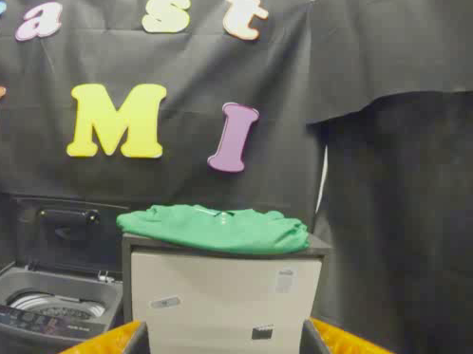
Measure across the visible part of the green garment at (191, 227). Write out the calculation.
True size: about 35.3 cm
Opposite edges: (116, 222), (307, 236)
Size in pixels = sqrt((307 - 116)^2 + (236 - 222)^2) = 192 px
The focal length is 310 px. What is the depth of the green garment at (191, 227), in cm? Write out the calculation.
Depth = focal length * true size / size in pixels = 310 * 35.3 / 192 = 57.0 cm
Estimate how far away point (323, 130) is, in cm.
112.5
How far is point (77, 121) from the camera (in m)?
1.017
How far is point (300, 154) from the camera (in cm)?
114.5
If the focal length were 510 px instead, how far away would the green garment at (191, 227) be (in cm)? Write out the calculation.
Depth = focal length * true size / size in pixels = 510 * 35.3 / 192 = 93.8 cm
